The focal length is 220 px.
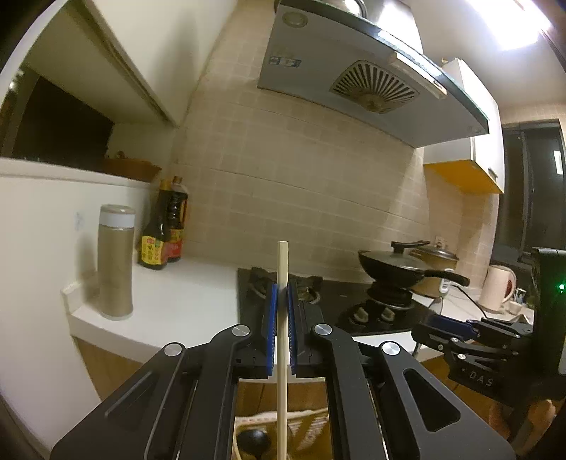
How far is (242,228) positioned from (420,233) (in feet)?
3.220

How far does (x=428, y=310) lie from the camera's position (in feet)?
2.230

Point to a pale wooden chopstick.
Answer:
(282, 340)

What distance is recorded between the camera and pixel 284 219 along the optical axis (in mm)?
902

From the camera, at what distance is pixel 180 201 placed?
26.88 inches

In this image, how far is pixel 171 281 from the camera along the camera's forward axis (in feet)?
1.768

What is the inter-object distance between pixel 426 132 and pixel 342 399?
1.144 metres

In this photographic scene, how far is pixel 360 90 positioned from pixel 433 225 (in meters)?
0.905

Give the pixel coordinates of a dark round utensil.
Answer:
[253, 441]

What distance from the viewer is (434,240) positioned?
1120mm

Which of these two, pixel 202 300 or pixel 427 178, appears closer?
pixel 202 300

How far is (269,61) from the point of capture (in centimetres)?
59.1

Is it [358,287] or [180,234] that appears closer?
[180,234]

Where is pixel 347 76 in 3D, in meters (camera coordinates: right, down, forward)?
(0.237, -0.588, 0.628)

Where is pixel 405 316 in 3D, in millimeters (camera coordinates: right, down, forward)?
(396, 265, 593)

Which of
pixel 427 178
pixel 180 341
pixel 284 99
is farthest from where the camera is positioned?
pixel 427 178

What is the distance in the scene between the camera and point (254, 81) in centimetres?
78.4

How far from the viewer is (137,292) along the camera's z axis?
1.361 ft

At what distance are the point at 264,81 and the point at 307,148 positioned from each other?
35.3cm
